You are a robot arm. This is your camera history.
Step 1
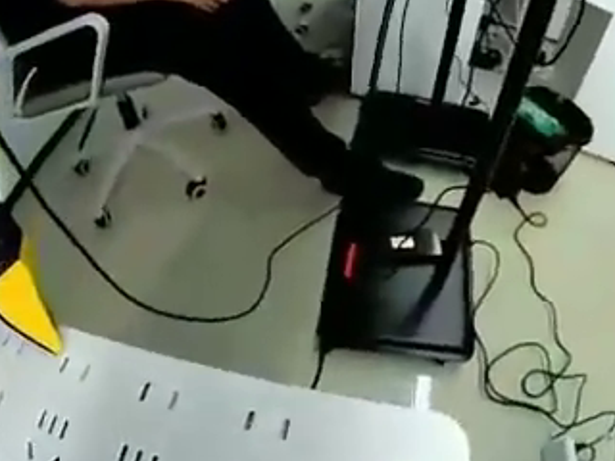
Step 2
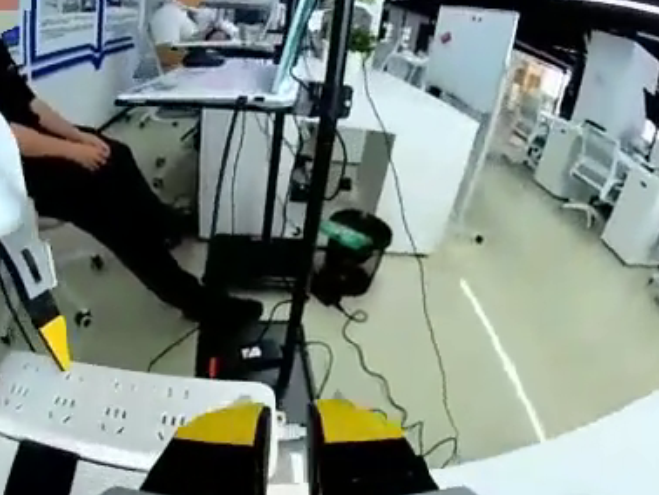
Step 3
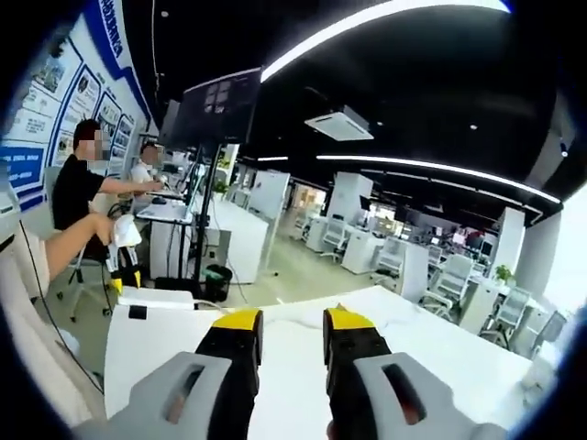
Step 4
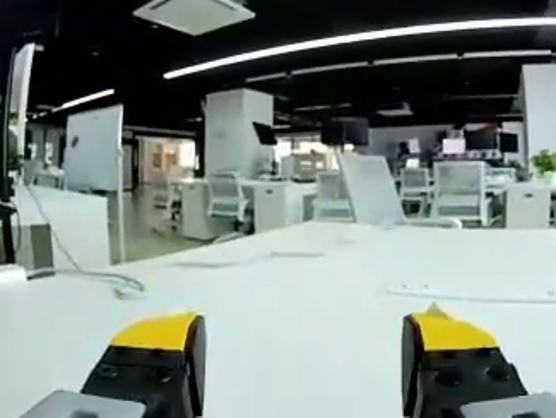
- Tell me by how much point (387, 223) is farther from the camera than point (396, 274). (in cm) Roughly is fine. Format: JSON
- {"estimate_cm": 96}
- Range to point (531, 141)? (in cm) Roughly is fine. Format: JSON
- {"estimate_cm": 436}
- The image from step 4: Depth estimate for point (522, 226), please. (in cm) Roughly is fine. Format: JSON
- {"estimate_cm": 254}
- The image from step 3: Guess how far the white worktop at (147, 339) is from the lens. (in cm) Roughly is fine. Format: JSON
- {"estimate_cm": 27}
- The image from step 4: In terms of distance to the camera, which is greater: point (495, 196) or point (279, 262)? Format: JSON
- {"estimate": "point (495, 196)"}
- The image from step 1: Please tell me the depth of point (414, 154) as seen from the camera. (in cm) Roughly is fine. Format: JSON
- {"estimate_cm": 125}
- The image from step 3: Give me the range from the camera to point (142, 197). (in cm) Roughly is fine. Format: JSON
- {"estimate_cm": 169}
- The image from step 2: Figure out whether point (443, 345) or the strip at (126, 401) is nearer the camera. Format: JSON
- {"estimate": "strip at (126, 401)"}
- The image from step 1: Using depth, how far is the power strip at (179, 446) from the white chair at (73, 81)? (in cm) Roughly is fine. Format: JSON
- {"estimate_cm": 100}
